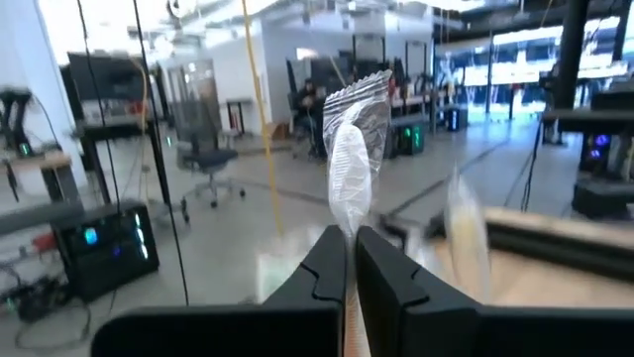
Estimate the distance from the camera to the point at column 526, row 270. 0.43 m
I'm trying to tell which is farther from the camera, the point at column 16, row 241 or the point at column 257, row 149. the point at column 257, row 149
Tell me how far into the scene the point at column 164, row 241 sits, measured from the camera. 2.61 m
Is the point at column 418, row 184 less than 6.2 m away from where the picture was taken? yes
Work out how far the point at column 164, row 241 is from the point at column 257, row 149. 3.00 m
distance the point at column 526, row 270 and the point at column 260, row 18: 6.12 m
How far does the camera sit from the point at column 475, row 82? 5.12 m
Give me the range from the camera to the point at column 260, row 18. 5.60 m
